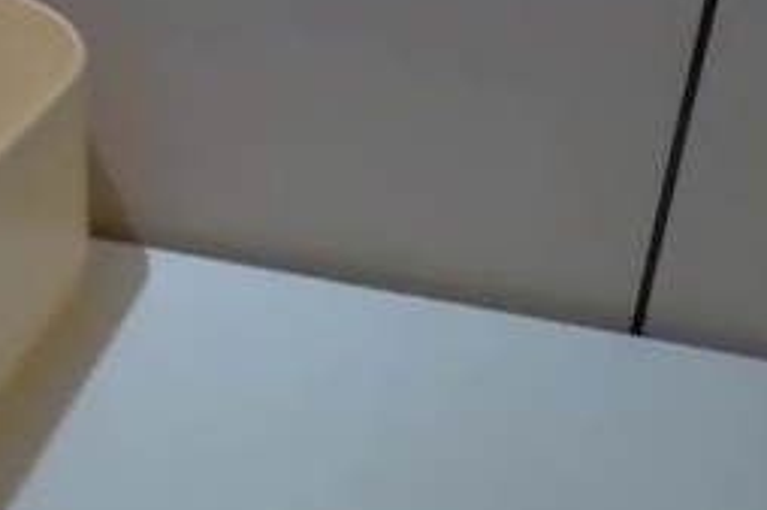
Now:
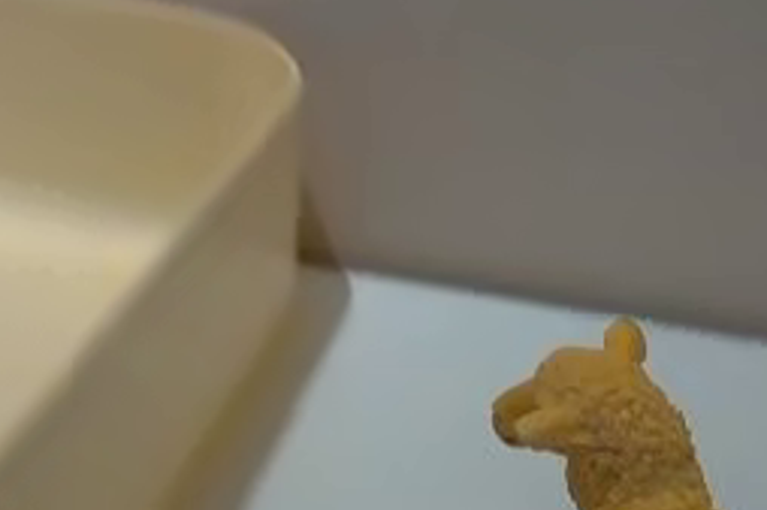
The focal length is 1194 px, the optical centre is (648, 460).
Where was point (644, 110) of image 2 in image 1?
[436, 95]
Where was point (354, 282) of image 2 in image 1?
[152, 256]
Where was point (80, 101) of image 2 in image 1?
out of view
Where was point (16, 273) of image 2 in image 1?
out of view
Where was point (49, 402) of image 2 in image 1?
out of view
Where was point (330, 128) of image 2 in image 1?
[124, 102]
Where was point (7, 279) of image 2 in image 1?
out of view
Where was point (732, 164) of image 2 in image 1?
[523, 150]
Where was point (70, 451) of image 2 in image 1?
out of view
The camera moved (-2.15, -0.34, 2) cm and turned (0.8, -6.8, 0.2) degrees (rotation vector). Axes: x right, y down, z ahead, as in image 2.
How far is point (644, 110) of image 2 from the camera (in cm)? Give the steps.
In image 1: (436, 95)
Lens distortion: small
Without the rotation = (436, 95) rotated by (-0.8, 6.8, -0.2) degrees = (579, 119)
Parallax in x = 579 - 644 = -65 px
Pixels from centre = 579 - 648 = -69 px
Depth = (focal length * move right - pixels from centre * move ahead) / parallax = (1194 * (-2.15) - (-69) * 2) / (-65) = (-2567.1 - (-138)) / (-65) = -2429.1 / (-65) = 37.4 cm
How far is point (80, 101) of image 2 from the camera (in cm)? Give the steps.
In image 1: out of view, so can't triangulate
Depth by eye ~ 37.4 cm
